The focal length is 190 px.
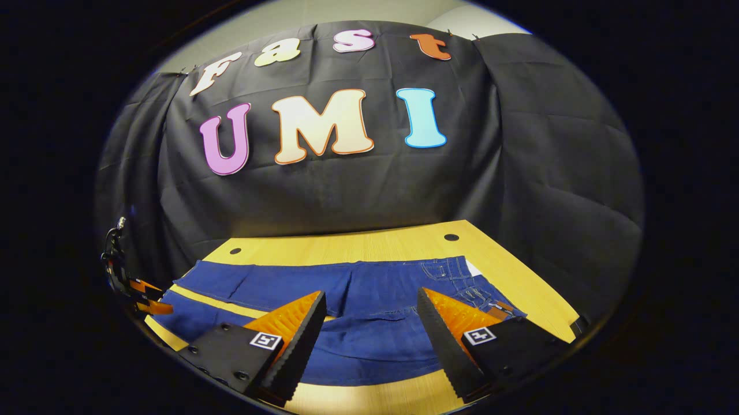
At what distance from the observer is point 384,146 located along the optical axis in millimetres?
591

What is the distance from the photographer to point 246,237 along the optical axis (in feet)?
2.212

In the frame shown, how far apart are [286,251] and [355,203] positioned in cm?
30.4

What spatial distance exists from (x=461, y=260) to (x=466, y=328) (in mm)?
362

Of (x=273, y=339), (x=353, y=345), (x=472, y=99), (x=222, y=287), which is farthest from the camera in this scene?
(x=472, y=99)

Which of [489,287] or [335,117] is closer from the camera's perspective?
[489,287]

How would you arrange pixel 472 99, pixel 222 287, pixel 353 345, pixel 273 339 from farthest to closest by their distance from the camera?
pixel 472 99 → pixel 222 287 → pixel 353 345 → pixel 273 339

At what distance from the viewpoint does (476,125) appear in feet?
1.828

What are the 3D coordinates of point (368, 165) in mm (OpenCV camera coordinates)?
(-6, -179, 611)

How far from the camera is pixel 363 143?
0.587 metres

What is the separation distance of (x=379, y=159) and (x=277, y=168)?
365 mm

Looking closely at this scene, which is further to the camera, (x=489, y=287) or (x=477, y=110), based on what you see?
(x=477, y=110)

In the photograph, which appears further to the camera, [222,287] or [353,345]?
[222,287]

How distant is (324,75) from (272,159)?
42.6 centimetres

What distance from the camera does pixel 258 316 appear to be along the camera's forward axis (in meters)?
0.283

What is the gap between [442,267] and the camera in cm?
38.3

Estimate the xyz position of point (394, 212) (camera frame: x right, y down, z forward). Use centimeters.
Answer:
(8.7, 0.1, 66.2)

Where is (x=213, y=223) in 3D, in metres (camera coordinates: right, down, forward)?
(-0.751, 0.064, 0.647)

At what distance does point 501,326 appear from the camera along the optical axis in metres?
0.060

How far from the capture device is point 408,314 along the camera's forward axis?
27.8 centimetres

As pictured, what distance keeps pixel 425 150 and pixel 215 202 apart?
914 millimetres

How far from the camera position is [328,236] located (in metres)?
0.643

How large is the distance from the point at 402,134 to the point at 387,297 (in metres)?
0.561
